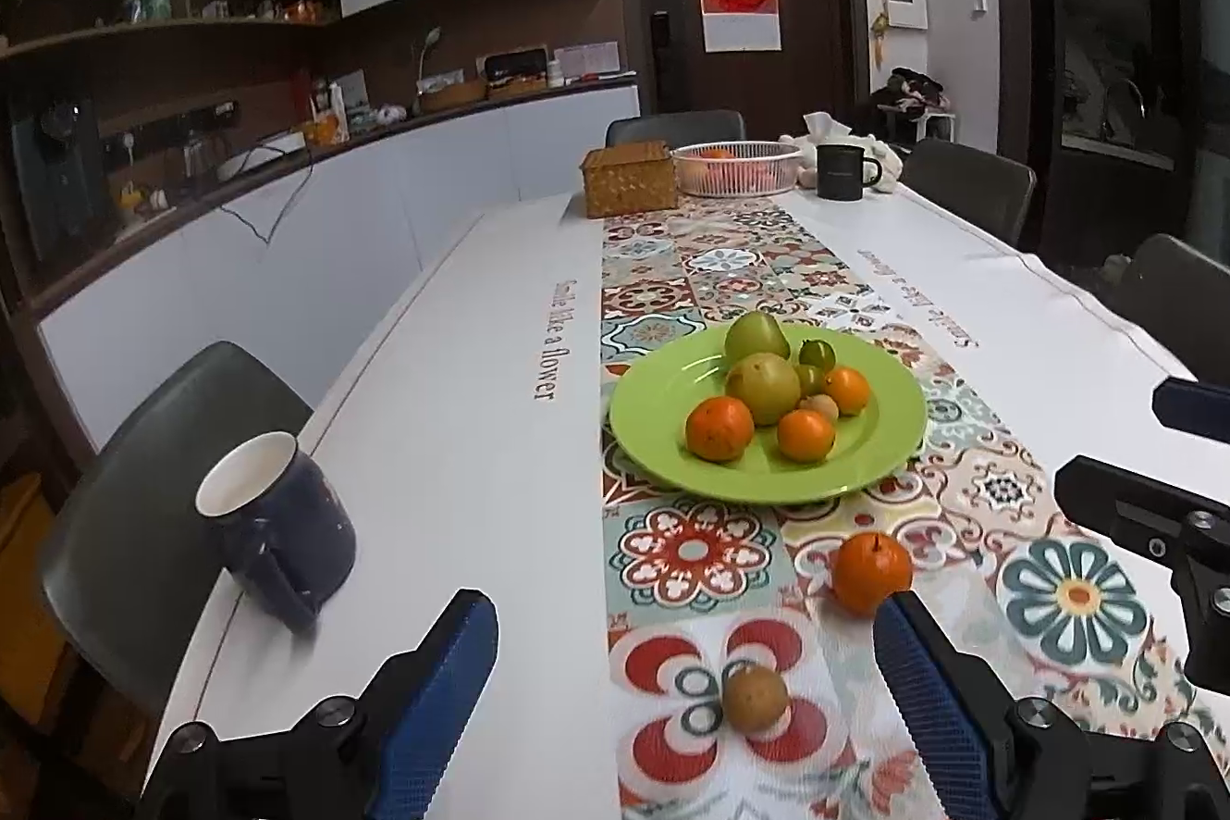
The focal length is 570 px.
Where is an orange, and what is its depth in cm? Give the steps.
Location: (719, 425)
Endpoints: (685, 428), (754, 428)
Size in pixels = 754 - 685 = 69 px
Actual size ~ 4.1 cm
Distance = focal length * actual size / size in pixels = 570 * 4.1 / 69 = 33.9 cm
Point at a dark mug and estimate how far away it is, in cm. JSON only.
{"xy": [288, 538], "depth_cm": 25.7}
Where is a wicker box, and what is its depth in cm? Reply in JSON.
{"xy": [627, 179], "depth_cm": 87.8}
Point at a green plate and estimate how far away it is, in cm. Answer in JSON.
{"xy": [653, 400], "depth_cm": 40.5}
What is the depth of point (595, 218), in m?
0.912
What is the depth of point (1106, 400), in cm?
38.9
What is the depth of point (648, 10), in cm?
183.4
